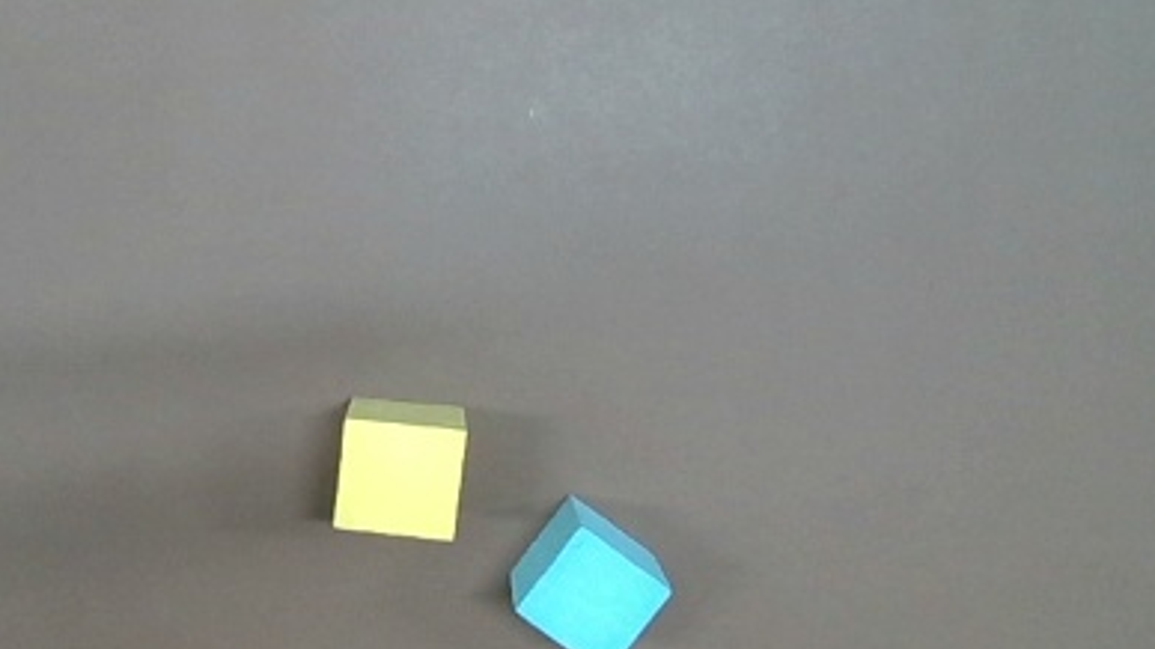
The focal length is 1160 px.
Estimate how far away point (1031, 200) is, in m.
0.64
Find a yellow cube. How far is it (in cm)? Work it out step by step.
Location: (403, 451)
Endpoints: (393, 535), (409, 402)
Size in pixels = √((409 − 393)² + (535 − 402)²) = 134 px
Actual size ≈ 7.1 cm
Depth = focal length × actual size ÷ size in pixels = 1160 × 7.1 ÷ 134 = 61.5 cm
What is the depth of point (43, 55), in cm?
63.3
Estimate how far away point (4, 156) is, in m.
0.64
